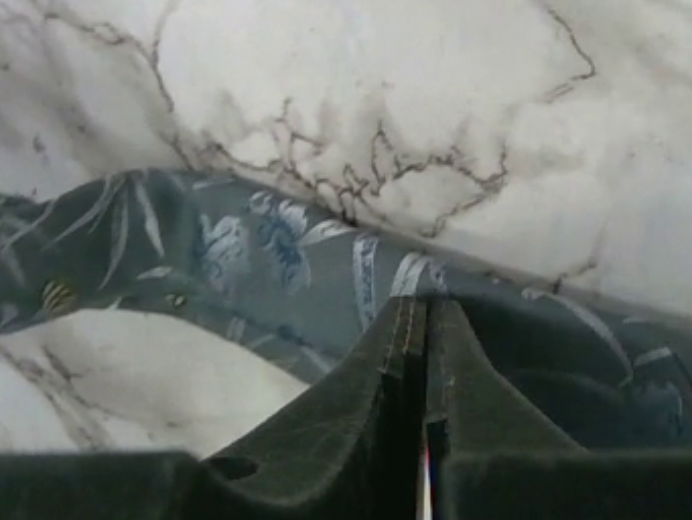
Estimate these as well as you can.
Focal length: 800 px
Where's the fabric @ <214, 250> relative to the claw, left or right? left
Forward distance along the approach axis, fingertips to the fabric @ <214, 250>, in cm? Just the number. 2.9
